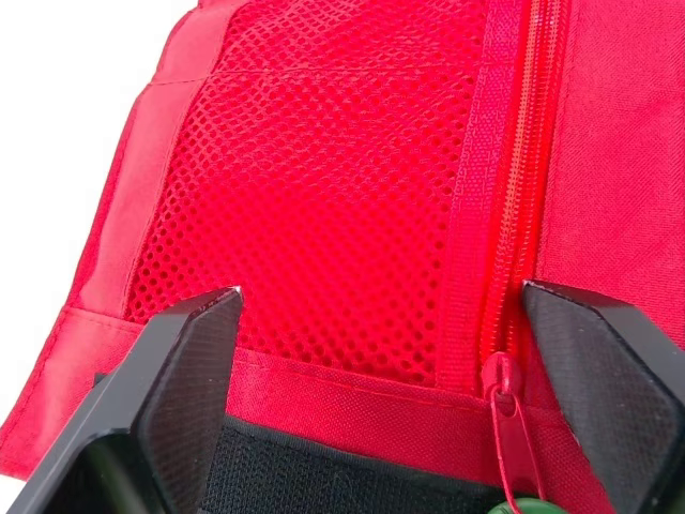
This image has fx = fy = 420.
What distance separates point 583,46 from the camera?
approx. 11.2 centimetres
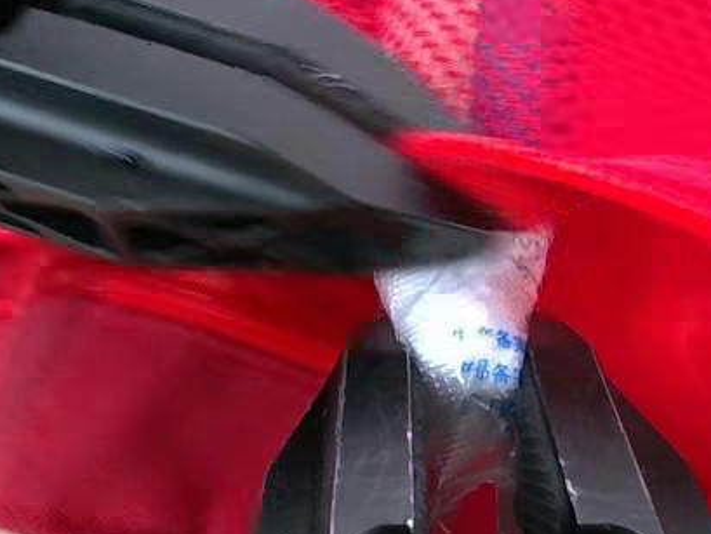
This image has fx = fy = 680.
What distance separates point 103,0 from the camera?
approx. 7.8 centimetres
